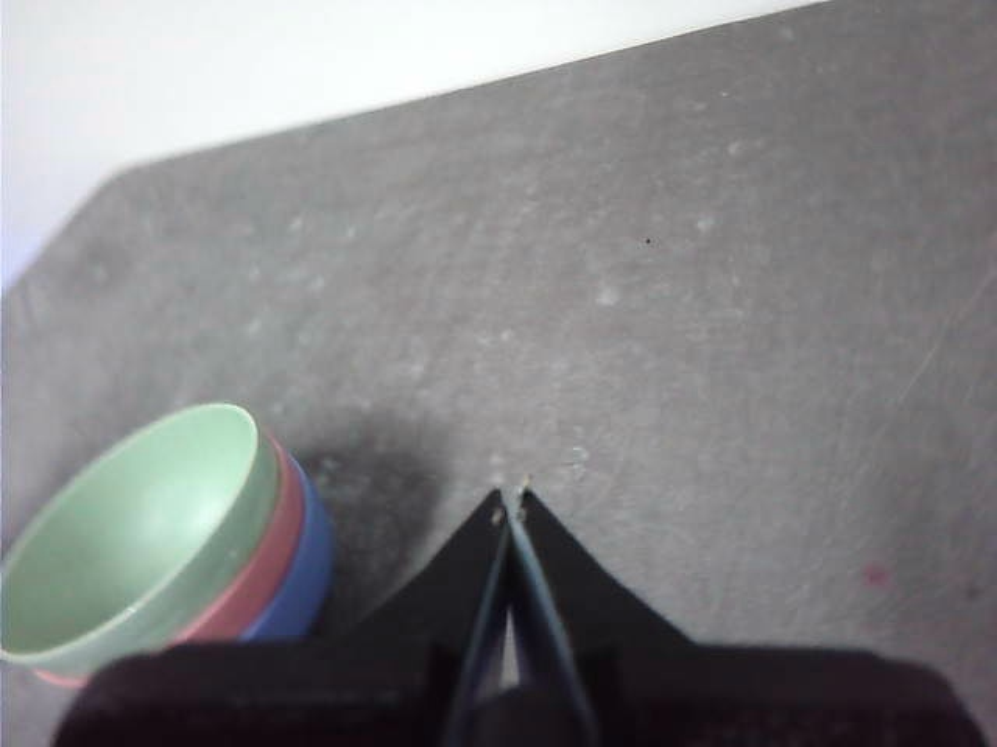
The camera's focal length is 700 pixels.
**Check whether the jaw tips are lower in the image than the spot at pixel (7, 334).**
yes

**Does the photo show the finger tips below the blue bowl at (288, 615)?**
no

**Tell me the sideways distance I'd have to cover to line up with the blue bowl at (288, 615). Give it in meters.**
left by 0.108

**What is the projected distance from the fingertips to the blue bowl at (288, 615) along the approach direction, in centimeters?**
16.3

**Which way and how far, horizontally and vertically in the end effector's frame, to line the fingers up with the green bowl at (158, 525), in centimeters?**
left by 20.8, down by 16.3

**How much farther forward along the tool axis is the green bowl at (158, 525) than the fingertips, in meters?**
0.241

